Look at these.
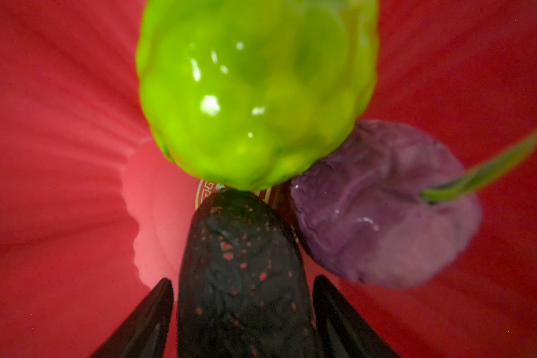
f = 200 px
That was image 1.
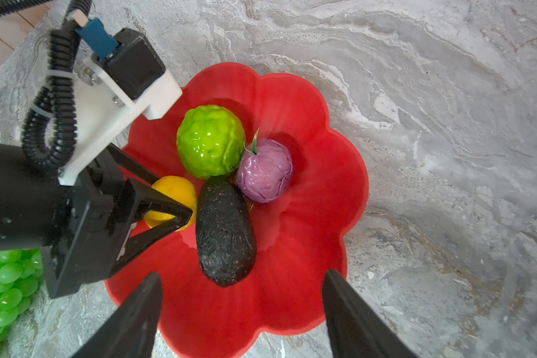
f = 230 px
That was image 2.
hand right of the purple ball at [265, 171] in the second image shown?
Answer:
no
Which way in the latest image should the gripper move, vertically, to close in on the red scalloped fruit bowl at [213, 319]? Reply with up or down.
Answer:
down
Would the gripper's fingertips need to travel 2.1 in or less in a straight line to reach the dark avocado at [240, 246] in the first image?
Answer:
yes
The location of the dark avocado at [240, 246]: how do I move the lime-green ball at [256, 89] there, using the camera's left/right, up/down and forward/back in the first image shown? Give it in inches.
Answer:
0.1 left, 1.4 down and 1.0 forward
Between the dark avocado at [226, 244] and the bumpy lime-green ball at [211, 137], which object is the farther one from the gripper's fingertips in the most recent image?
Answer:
bumpy lime-green ball
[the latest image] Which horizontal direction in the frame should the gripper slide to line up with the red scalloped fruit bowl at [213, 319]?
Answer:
left
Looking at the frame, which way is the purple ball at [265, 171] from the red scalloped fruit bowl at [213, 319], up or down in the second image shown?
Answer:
up
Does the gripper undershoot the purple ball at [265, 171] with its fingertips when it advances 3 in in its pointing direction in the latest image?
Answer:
yes
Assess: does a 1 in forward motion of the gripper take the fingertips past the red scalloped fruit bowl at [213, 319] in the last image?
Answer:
no
